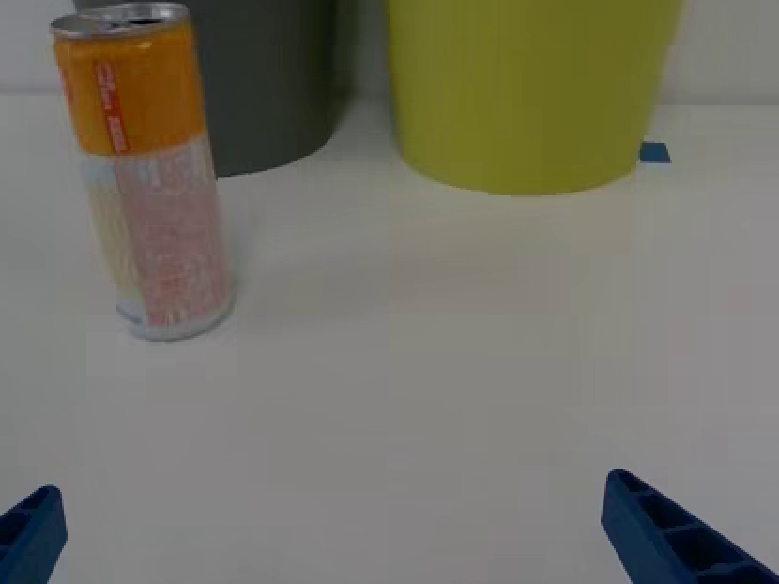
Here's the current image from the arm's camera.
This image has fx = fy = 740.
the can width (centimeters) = 5.0
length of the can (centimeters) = 13.7
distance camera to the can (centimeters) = 26.2
